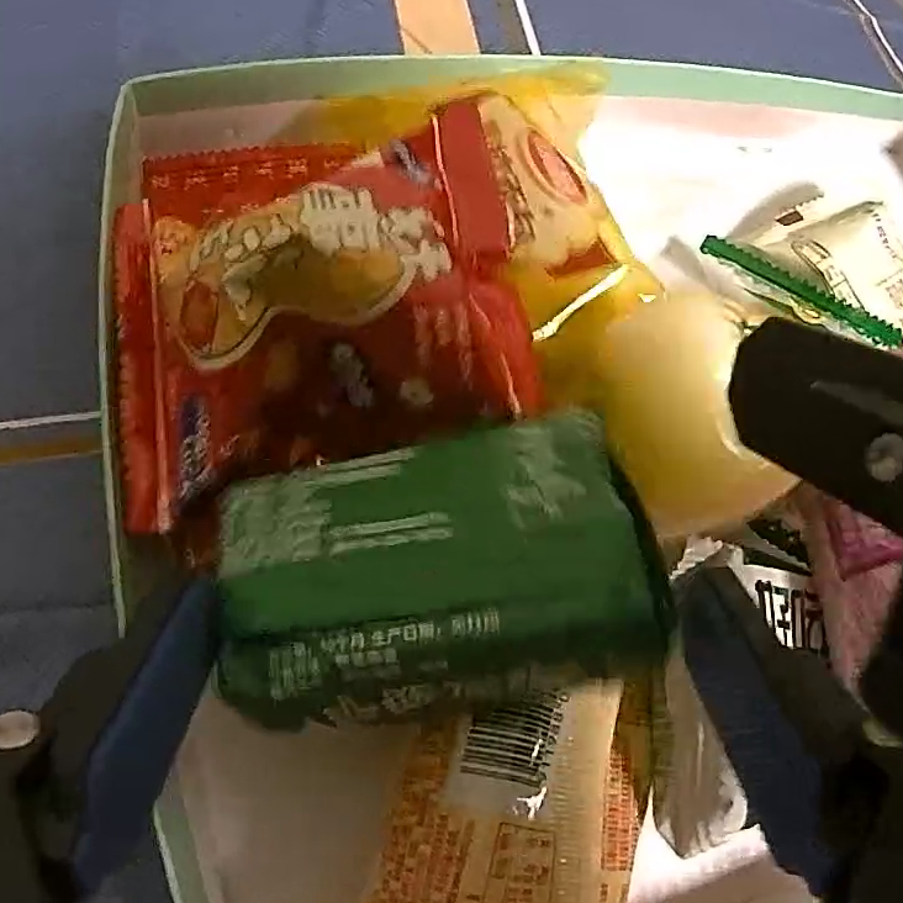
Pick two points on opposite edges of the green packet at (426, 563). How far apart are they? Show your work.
Actual size ≈ 4.3 cm
Edges: (403, 446), (456, 709)
Size in the image = √((456 - 403)² + (709 - 446)²) = 268 px
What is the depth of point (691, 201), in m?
0.223
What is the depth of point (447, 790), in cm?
11.5
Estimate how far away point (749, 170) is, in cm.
23.6
